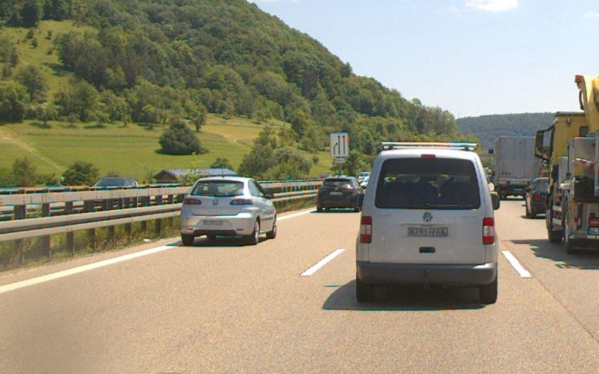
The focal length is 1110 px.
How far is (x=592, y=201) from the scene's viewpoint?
67.4 feet

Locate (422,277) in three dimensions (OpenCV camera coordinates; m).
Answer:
(1.39, 0.98, 12.61)

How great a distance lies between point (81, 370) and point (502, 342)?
12.3ft

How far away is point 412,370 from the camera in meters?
8.69

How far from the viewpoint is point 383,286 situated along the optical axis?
1346 centimetres

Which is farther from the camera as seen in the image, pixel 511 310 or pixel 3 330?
pixel 511 310

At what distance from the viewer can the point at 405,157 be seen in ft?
42.2

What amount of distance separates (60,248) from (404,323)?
1305cm

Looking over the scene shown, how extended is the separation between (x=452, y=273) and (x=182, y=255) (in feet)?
32.0

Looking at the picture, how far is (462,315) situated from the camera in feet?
39.7

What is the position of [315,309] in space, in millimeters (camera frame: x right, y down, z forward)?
(186, 1331, 12776)

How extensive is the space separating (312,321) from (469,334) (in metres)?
2.03

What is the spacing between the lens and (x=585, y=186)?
2044 centimetres

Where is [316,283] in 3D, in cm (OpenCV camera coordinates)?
(25, 129, 1578)

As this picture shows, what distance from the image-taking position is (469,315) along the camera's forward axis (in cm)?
1208

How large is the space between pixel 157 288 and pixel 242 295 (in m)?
1.58

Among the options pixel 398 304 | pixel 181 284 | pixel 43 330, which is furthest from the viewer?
pixel 181 284

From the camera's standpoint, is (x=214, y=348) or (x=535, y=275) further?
(x=535, y=275)

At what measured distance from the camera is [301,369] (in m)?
8.82

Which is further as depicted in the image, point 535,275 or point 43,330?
point 535,275

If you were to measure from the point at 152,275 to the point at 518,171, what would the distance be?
53.9 m

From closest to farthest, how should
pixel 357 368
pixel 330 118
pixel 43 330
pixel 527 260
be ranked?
1. pixel 357 368
2. pixel 43 330
3. pixel 527 260
4. pixel 330 118

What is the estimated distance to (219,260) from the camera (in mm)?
20299
